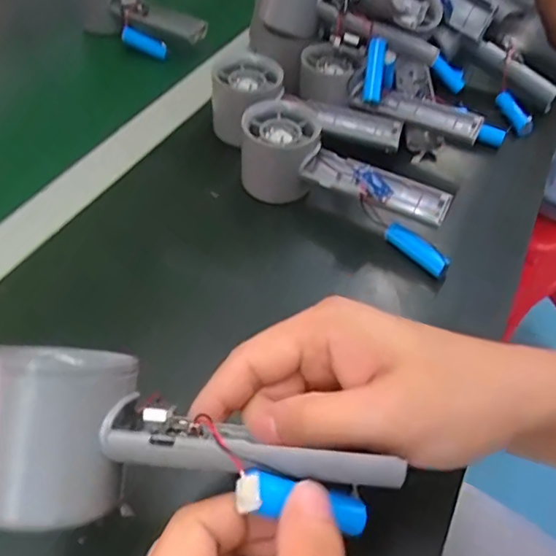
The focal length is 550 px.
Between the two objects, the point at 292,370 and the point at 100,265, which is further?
the point at 100,265

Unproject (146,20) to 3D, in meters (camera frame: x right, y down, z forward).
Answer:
(-0.128, -0.251, 0.538)

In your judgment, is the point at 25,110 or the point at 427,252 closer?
the point at 427,252

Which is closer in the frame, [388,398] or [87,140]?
[388,398]

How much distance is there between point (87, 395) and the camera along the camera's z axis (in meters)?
0.192

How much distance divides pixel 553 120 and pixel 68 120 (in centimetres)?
82.5

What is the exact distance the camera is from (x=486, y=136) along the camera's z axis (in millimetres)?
486

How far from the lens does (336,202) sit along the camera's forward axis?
44.0 centimetres

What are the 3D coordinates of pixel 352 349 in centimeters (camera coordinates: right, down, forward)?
(3.0, 2.9, 22.3)

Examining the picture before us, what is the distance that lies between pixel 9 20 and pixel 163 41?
0.596 m

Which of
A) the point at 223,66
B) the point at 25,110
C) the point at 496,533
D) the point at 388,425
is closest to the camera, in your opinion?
the point at 388,425

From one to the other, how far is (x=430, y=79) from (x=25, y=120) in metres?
0.830

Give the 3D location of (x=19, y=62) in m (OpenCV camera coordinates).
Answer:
(-0.454, -0.378, 0.971)

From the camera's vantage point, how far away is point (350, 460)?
198mm

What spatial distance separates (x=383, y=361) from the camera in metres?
0.219

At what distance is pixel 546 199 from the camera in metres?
0.759

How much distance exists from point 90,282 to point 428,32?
1.179ft

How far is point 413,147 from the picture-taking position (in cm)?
46.2

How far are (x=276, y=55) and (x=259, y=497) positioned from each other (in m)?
0.388

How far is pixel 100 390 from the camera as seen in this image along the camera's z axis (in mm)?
195

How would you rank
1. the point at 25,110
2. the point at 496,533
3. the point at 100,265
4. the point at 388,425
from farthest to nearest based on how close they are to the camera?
the point at 25,110, the point at 496,533, the point at 100,265, the point at 388,425

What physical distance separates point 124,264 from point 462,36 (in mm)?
373

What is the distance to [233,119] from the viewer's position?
17.23 inches
